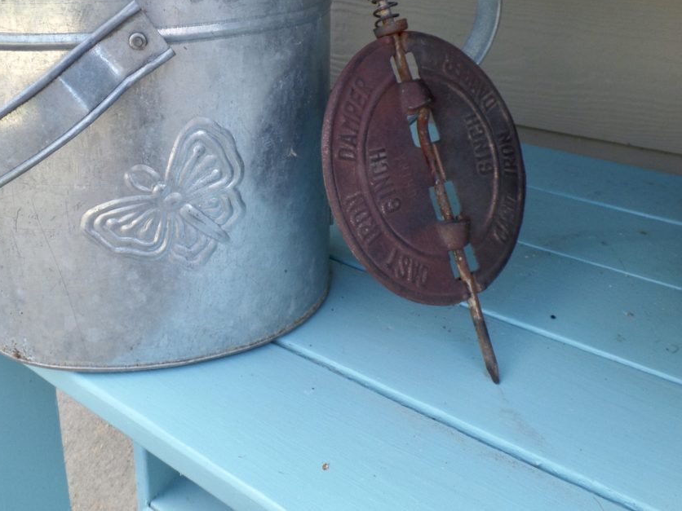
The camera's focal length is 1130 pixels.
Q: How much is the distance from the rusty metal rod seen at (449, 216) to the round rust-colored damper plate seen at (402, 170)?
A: 0.036 meters
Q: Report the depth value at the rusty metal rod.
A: 0.606 meters
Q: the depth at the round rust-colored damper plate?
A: 0.603 meters
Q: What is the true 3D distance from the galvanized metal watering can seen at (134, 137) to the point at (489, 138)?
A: 0.200 meters
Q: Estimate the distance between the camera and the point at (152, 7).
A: 0.558 meters
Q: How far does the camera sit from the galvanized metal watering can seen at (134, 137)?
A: 0.575 meters
